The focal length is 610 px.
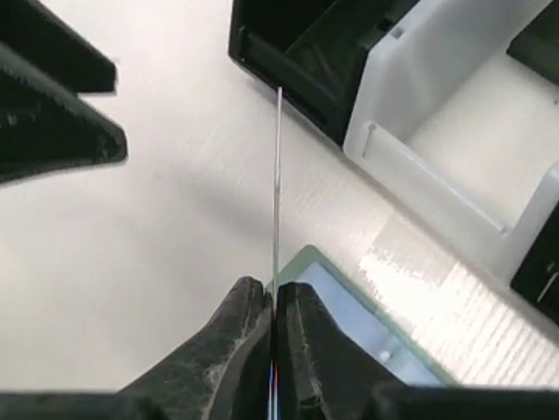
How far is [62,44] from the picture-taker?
10.95 inches

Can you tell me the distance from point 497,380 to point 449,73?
0.563 ft

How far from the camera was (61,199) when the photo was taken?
45.2 centimetres

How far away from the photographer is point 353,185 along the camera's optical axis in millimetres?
371

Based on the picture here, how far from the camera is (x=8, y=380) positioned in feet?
1.345

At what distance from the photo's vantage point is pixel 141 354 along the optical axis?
1.241 feet

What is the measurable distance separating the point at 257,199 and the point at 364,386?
12.32 inches

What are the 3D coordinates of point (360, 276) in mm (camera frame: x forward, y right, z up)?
(347, 46, -39)

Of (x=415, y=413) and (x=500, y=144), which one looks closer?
(x=415, y=413)

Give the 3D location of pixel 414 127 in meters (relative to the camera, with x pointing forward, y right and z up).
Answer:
(0.360, 0.080, 0.048)

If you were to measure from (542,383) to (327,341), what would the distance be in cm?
23.7

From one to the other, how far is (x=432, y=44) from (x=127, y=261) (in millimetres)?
237

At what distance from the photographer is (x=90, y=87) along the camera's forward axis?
29.3 cm

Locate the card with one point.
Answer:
(276, 185)

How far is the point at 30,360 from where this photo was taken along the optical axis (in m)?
0.409

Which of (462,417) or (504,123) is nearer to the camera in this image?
(462,417)

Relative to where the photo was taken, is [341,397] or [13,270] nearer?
[341,397]

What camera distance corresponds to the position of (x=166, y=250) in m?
0.401
